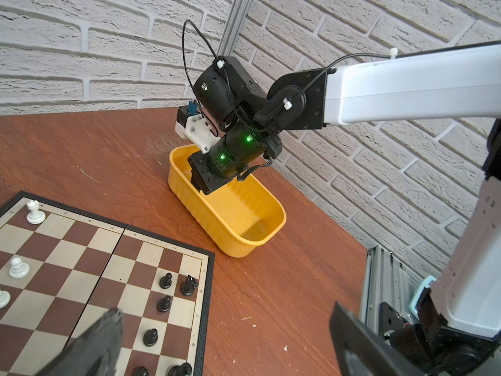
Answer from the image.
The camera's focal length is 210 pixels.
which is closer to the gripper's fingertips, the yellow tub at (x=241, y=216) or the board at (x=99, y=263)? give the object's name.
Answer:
board
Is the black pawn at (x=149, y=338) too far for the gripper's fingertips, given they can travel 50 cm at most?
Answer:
nope
